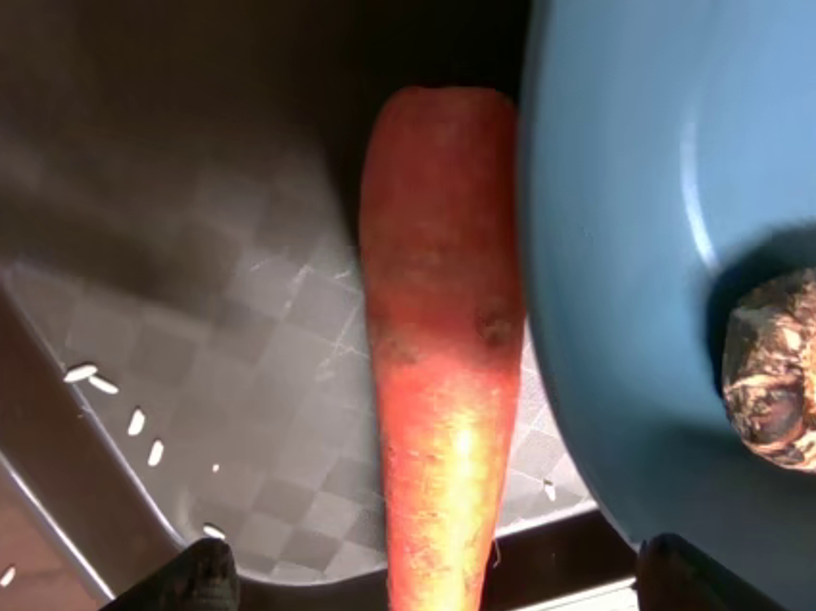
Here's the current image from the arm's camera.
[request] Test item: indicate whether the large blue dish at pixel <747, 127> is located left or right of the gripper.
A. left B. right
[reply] B. right
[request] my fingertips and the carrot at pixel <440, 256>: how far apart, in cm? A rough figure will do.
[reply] 5 centimetres.
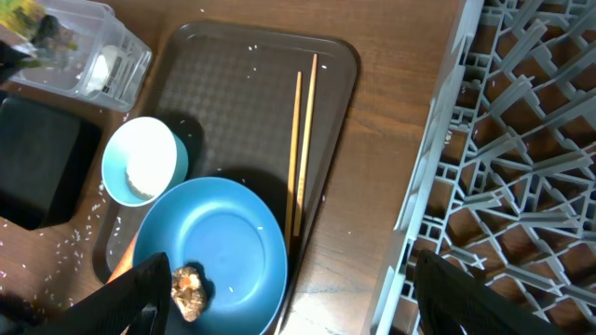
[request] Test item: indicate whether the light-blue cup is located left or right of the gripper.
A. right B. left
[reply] B. left
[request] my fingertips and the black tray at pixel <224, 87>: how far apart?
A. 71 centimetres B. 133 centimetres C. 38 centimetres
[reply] C. 38 centimetres
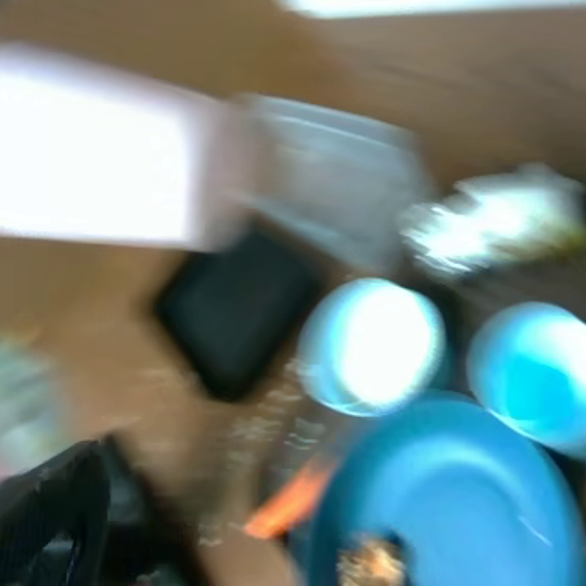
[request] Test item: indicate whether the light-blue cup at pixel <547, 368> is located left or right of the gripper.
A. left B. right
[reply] B. right
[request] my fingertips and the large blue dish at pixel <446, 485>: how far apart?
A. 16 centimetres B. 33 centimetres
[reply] B. 33 centimetres
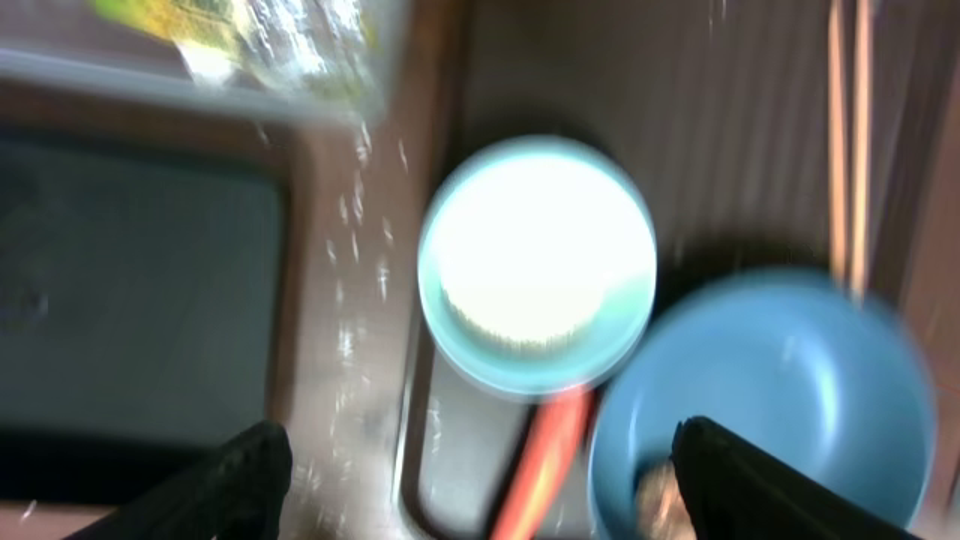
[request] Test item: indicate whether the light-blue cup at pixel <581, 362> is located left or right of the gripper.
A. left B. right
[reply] B. right
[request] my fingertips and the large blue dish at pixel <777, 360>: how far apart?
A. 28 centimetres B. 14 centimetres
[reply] A. 28 centimetres
